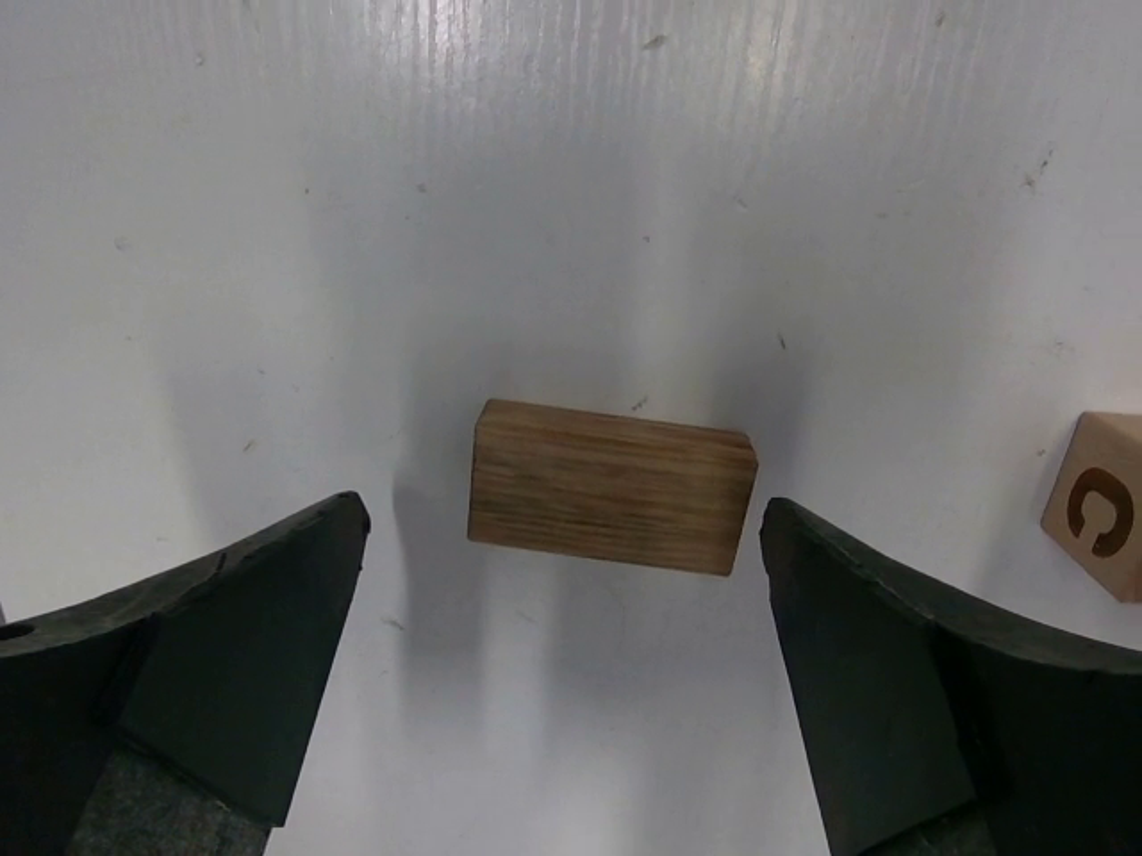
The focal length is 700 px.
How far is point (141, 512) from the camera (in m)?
0.175
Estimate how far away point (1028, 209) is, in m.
0.135
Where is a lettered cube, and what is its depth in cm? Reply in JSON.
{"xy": [1098, 505], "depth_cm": 14.4}
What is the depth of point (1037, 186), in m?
0.133
